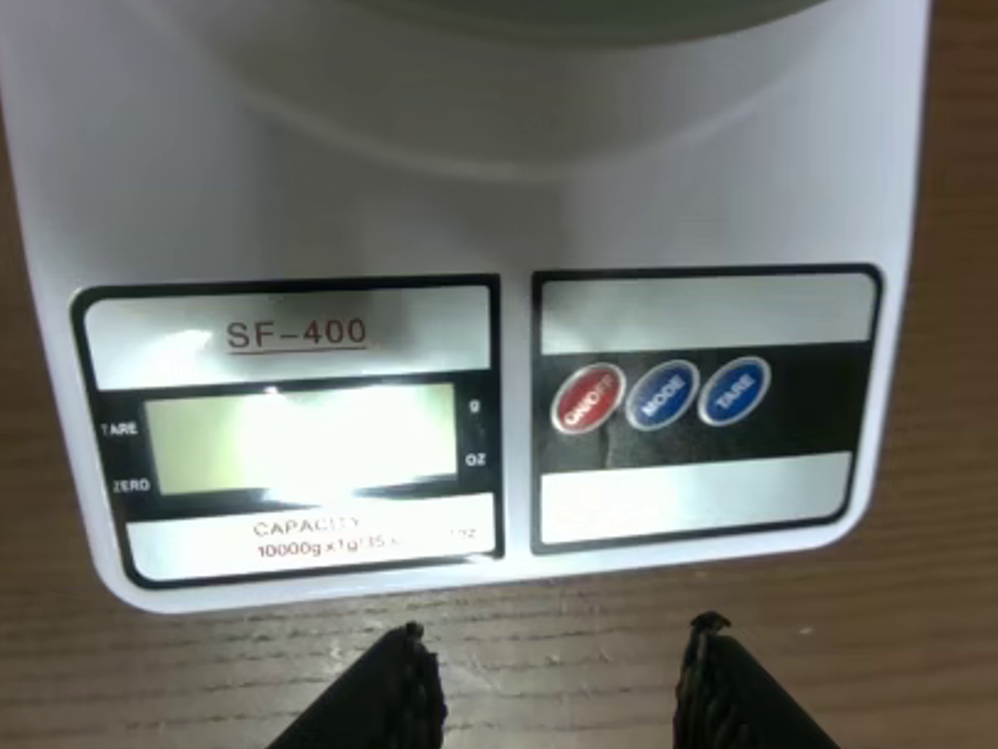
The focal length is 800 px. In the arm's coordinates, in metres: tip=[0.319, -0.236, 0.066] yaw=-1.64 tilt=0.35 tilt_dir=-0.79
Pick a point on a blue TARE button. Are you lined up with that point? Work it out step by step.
Blue TARE button: pixel (738, 385)
Going straight down, the gripper lands at: (489, 518)
Error right in the picture ≈ 0.047 m
Error up in the picture ≈ 0.025 m
Picture right, in the arm's axes = (cos(yaw), sin(yaw)) = (cos(-1.64), sin(-1.64)) = (-0.069, -0.998)
Picture up, in the arm's axes = (-sin(yaw), cos(yaw)) = (0.998, -0.069)
Move = error right · picture right + error up · picture up = 0.047 · (-0.069, -0.998) + 0.025 · (0.998, -0.069) = (0.022, -0.049) m
New position = tip + move = (0.319, -0.236) + (0.022, -0.049) = (0.341, -0.285) m
Length of the move = √(0.022² + (-0.049)²) = 0.054 m
Lined up (within 0.02 m)? 0.054 ≥ 0.02, so no
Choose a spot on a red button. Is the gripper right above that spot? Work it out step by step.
Red button: pixel (590, 397)
Going straight down, the gripper lands at: (489, 518)
Error right in the picture ≈ 0.018 m
Error up in the picture ≈ 0.023 m
Picture right, in the arm's axes = (cos(yaw), sin(yaw)) = (cos(-1.64), sin(-1.64)) = (-0.069, -0.998)
Picture up, in the arm's axes = (-sin(yaw), cos(yaw)) = (0.998, -0.069)
Move = error right · picture right + error up · picture up = 0.018 · (-0.069, -0.998) + 0.023 · (0.998, -0.069) = (0.022, -0.020) m
New position = tip + move = (0.319, -0.236) + (0.022, -0.020) = (0.341, -0.256) m
Length of the move = √(0.022² + (-0.020)²) = 0.030 m
Lined up (within 0.02 m)? 0.030 ≥ 0.02, so no
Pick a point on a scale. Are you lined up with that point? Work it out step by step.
Scale: pixel (469, 205)
Going straight down, the gripper lands at: (489, 518)
Error right in the picture ≈ -0.004 m
Error up in the picture ≈ 0.057 m
Picture right, in the arm's axes = (cos(yaw), sin(yaw)) = (cos(-1.64), sin(-1.64)) = (-0.069, -0.998)
Picture up, in the arm's axes = (-sin(yaw), cos(yaw)) = (0.998, -0.069)
Move = error right · picture right + error up · picture up = -0.004 · (-0.069, -0.998) + 0.057 · (0.998, -0.069) = (0.057, 0.000) m
New position = tip + move = (0.319, -0.236) + (0.057, 0.000) = (0.376, -0.236) m
Length of the move = √(0.057² + 0.000²) = 0.057 m
Lined up (within 0.02 m)? 0.057 ≥ 0.02, so no
